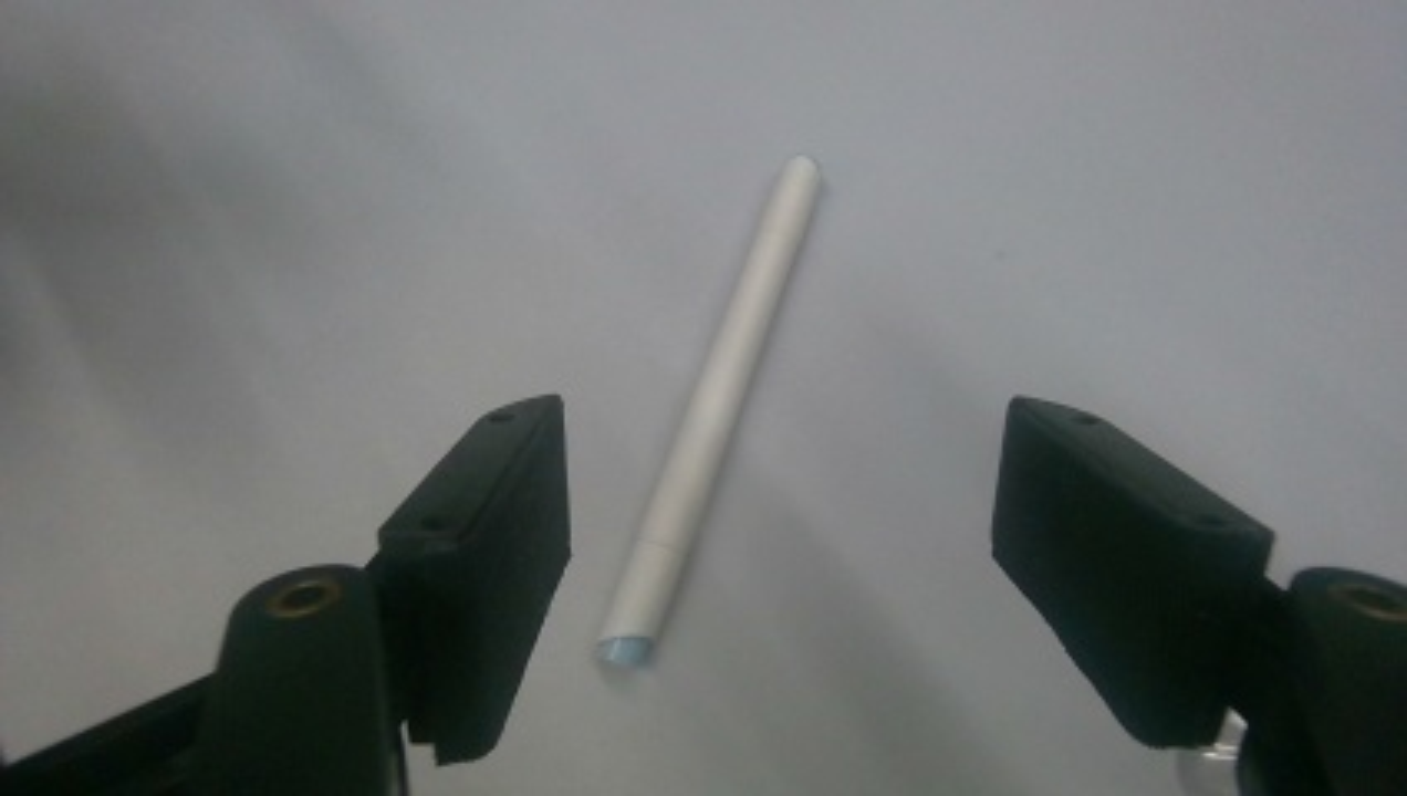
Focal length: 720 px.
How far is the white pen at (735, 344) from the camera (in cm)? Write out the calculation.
True span ≈ 14.8 cm
Edge pixels: (619, 665), (804, 157)
Span in the image = sqrt((804 - 619)^2 + (665 - 157)^2) = 541 px
Depth = focal length * true span / span in the image = 720 * 14.8 / 541 = 19.7 cm
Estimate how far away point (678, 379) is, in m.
0.199
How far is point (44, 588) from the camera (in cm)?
18.5
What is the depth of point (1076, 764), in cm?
16.1
